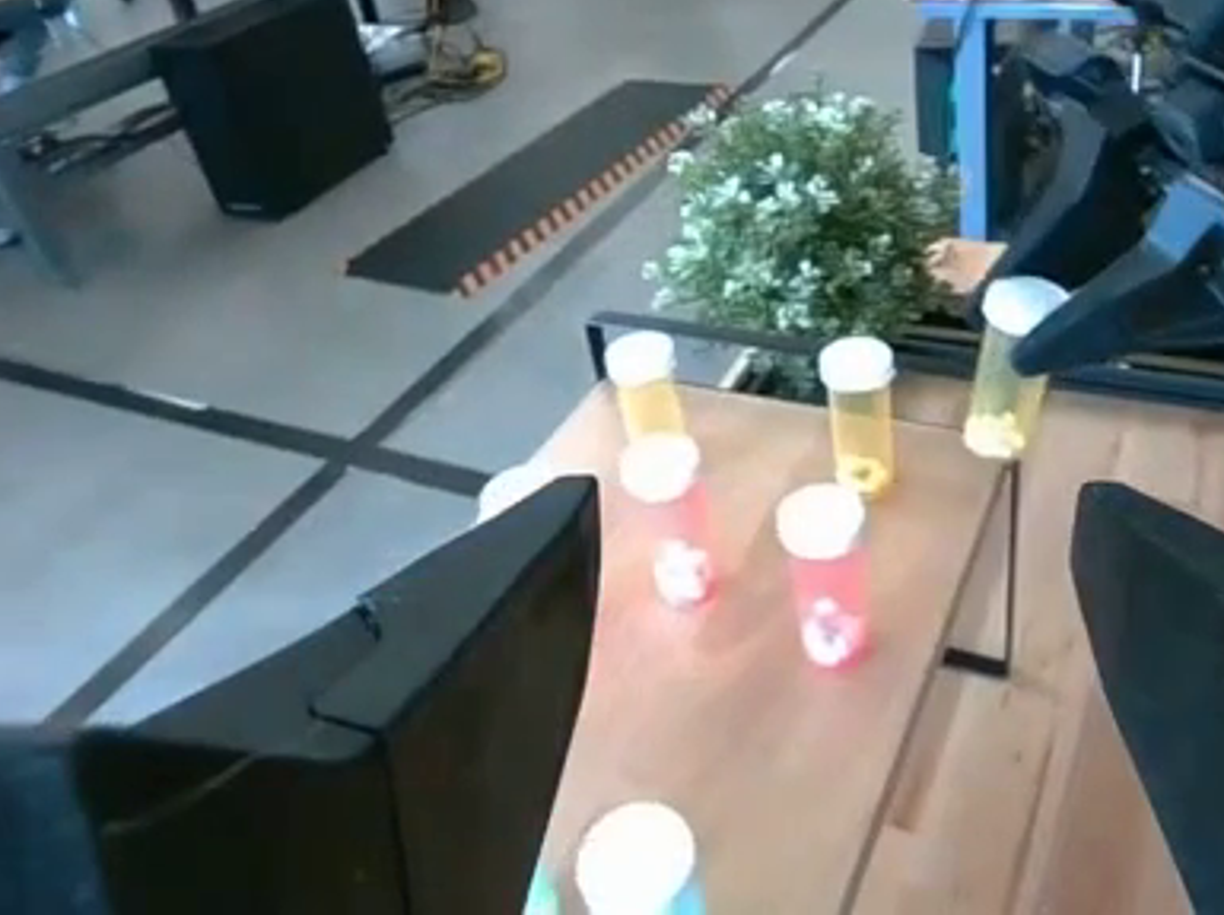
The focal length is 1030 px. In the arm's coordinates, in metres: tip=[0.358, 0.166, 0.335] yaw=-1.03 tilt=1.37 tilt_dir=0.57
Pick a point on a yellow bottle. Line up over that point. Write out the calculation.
Yellow bottle: pixel (996, 392)
Where the gripper would land: below the picture
Offset right in the picture ≈ 0.050 m
Offset up in the picture ≈ 0.201 m
Picture right, in the arm's axes = (cos(yaw), sin(yaw)) = (cos(-1.03), sin(-1.03)) = (0.515, -0.857)
Picture up, in the arm's axes = (-sin(yaw), cos(yaw)) = (0.857, 0.515)
Move = offset right · picture right + offset up · picture up = 0.050 · (0.515, -0.857) + 0.201 · (0.857, 0.515) = (0.198, 0.061) m
New position = tip + move = (0.358, 0.166) + (0.198, 0.061) = (0.556, 0.227) m
Distance to move = √(0.198² + 0.061²) = 0.207 m
Lined up already (within 0.02 m)? 0.207 ≥ 0.02, so no
